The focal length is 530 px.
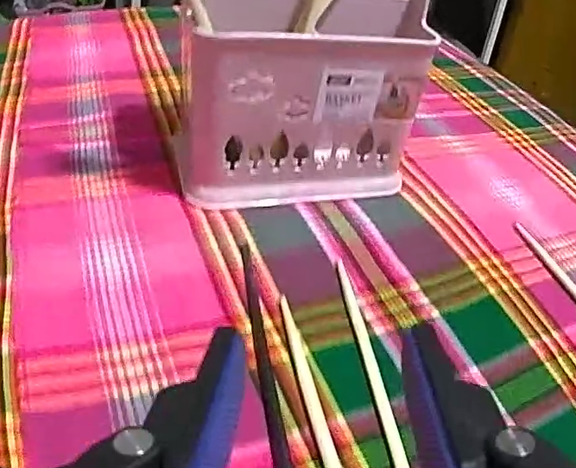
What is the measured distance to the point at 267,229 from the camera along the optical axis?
1.008 feet

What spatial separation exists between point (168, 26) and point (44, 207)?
0.329 meters

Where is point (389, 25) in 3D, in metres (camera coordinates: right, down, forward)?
(0.064, -0.134, 0.320)

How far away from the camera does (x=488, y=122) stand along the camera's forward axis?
459mm

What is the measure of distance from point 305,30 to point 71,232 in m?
0.177

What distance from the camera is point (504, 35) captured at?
1.489m

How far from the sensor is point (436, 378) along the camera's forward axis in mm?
98

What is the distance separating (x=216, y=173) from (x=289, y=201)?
0.050 metres

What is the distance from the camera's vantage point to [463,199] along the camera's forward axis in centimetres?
35.6

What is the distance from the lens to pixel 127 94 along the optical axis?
41.3cm

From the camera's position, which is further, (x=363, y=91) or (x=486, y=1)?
(x=486, y=1)

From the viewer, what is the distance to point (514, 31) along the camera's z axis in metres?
1.456

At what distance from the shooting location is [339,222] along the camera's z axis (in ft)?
1.051

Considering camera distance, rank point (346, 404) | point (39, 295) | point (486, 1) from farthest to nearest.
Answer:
point (486, 1) > point (39, 295) > point (346, 404)

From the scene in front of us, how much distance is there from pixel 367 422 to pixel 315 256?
0.344ft

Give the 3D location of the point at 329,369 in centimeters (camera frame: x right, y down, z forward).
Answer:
(1.9, 6.3, 24.0)

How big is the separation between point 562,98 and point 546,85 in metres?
0.132

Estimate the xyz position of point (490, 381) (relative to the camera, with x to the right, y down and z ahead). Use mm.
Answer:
(99, 74, 242)

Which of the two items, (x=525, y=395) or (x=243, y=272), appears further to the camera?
(x=243, y=272)

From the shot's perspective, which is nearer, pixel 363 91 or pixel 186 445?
pixel 186 445

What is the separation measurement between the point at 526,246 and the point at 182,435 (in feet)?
0.980

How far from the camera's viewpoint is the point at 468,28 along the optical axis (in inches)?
61.03

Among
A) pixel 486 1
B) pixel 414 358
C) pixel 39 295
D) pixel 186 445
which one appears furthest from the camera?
pixel 486 1
